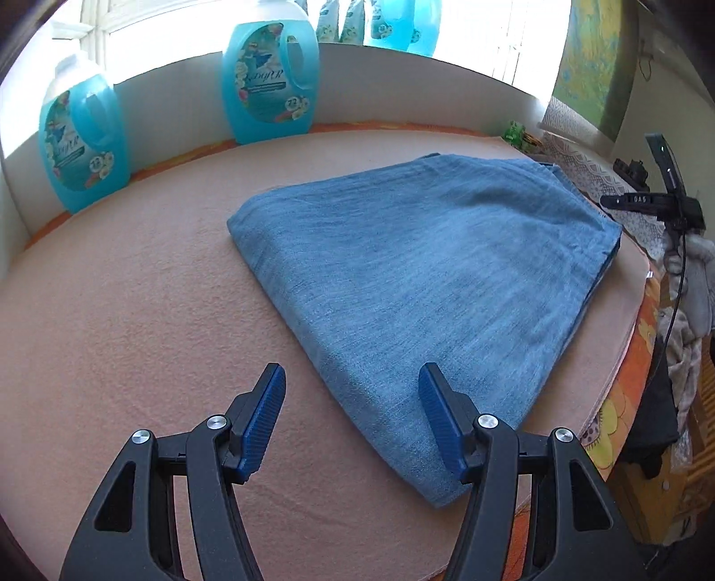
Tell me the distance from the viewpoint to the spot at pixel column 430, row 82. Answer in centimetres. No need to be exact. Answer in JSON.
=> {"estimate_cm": 48}
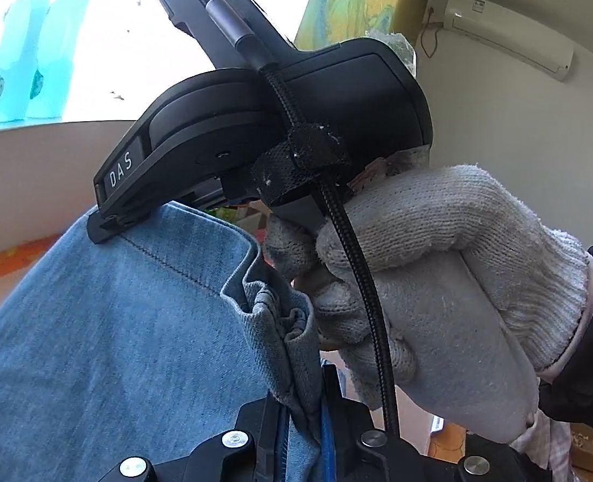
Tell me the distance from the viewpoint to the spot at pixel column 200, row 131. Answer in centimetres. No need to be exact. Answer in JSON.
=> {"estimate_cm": 8}
